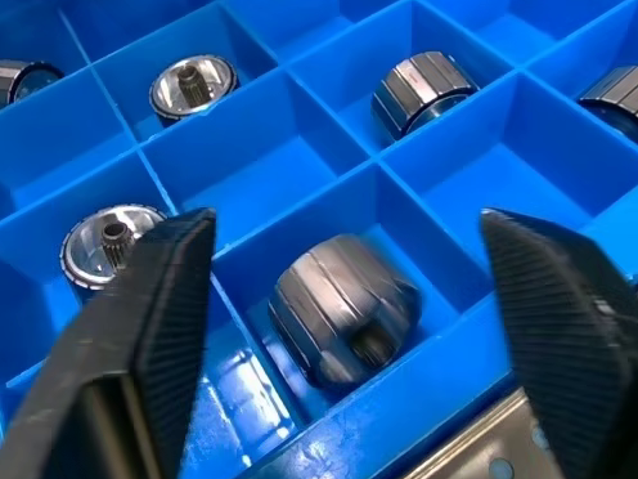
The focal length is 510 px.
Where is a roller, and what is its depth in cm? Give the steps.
Position in the image: (344, 312)
Edges: (290, 352), (395, 271)
Size in the image = √((395 - 290)² + (352 - 271)²) = 133 px
Real size ≈ 3.2 cm
Depth = focal length × real size / size in the image = 510 × 3.2 / 133 = 12.3 cm
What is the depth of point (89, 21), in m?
0.203
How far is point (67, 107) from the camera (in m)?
0.176
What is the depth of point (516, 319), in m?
0.089
